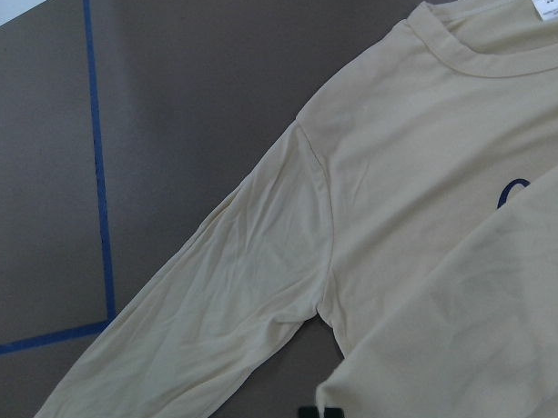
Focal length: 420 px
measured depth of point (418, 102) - 32.4 centimetres
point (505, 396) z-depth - 24.4 centimetres
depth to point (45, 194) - 45.5 centimetres
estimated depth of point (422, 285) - 23.7 centimetres
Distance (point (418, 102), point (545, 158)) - 9.7 centimetres
